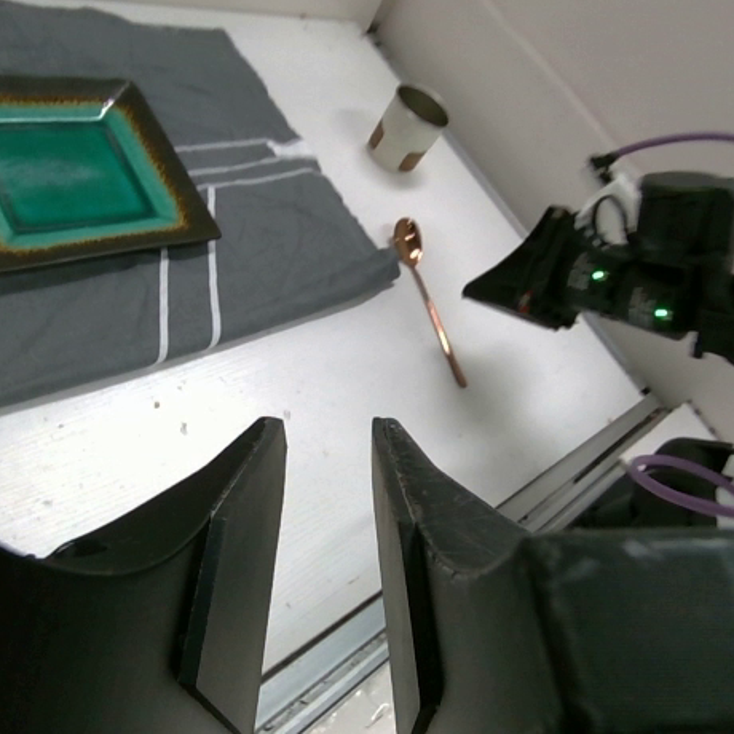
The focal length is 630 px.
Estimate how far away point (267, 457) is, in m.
0.118
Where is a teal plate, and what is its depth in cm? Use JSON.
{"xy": [59, 168], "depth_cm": 53.9}
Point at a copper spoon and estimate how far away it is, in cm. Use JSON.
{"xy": [406, 232], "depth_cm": 70.4}
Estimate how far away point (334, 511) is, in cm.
50.3
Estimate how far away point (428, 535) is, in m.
0.077
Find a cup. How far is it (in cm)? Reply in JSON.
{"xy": [414, 120], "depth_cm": 72.3}
